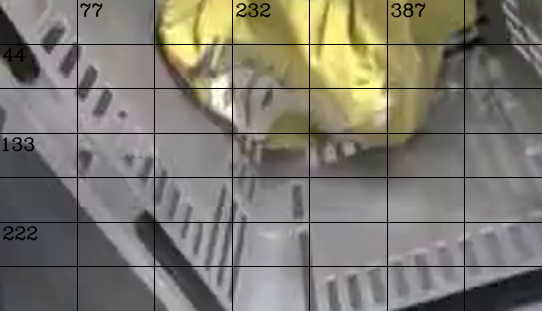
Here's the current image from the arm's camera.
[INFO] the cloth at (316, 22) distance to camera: 41.9 centimetres
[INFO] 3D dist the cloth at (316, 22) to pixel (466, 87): 16.5 centimetres
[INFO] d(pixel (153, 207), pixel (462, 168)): 22.3 centimetres
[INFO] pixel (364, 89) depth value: 44.0 centimetres
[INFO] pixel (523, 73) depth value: 48.9 centimetres
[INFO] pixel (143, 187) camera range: 39.0 centimetres
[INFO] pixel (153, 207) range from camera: 39.5 centimetres
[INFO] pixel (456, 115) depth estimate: 51.3 centimetres
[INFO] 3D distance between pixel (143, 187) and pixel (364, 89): 15.8 centimetres
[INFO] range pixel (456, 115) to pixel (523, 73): 5.6 centimetres
